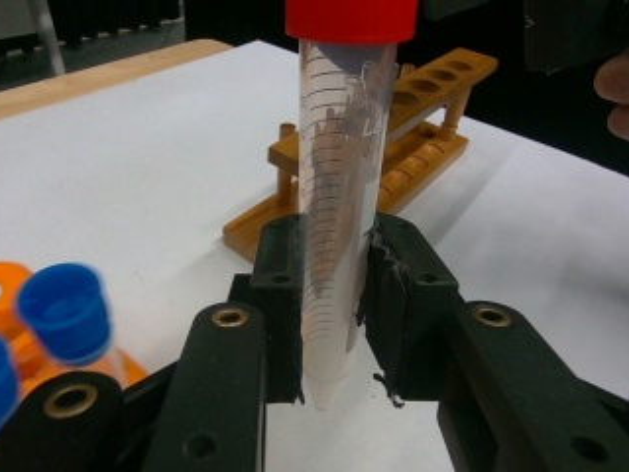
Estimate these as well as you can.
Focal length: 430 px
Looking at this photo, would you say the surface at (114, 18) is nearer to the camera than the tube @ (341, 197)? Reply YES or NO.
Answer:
NO
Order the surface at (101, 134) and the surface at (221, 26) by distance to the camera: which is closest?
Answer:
the surface at (101, 134)
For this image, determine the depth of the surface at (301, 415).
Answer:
0.197 metres
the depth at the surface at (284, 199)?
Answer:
0.283 metres
